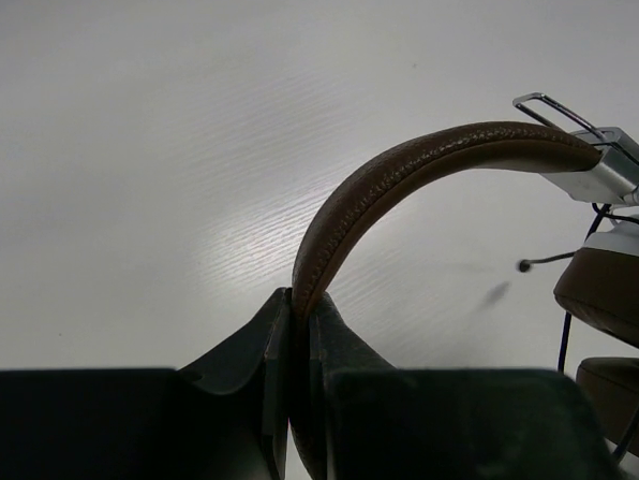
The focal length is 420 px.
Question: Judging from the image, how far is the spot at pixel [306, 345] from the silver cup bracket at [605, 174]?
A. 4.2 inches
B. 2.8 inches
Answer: A

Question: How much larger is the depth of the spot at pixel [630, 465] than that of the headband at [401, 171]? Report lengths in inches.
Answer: 0.9 inches

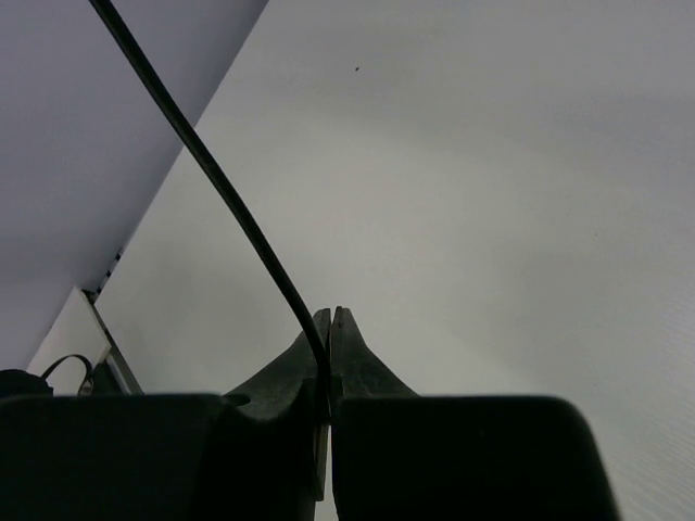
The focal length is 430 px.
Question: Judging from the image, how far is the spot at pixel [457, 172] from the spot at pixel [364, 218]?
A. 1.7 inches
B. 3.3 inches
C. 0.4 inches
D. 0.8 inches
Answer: B

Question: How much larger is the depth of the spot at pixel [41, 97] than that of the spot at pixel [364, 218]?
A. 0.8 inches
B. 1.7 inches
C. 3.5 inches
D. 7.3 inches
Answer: D

